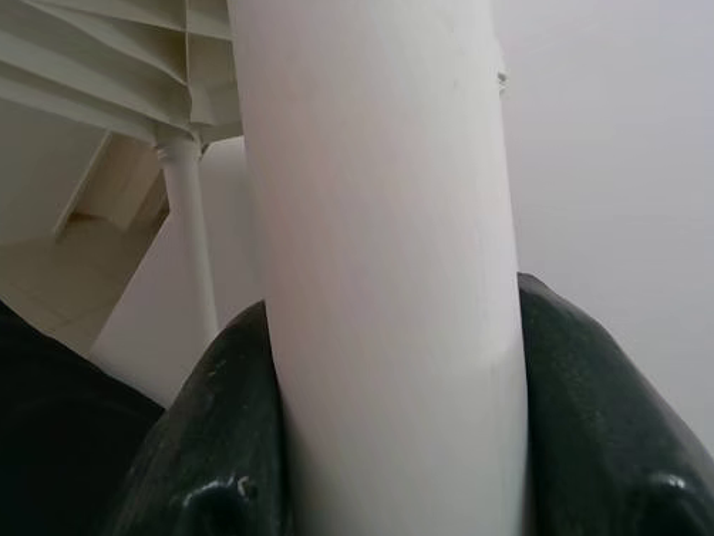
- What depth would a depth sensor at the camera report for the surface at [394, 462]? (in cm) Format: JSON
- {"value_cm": 6.4}
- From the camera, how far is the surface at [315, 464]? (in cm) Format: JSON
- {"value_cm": 6.8}
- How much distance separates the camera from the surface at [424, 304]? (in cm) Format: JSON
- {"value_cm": 6.3}
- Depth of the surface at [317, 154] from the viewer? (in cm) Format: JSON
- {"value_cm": 6.2}
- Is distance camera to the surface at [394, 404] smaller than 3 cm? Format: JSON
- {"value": false}
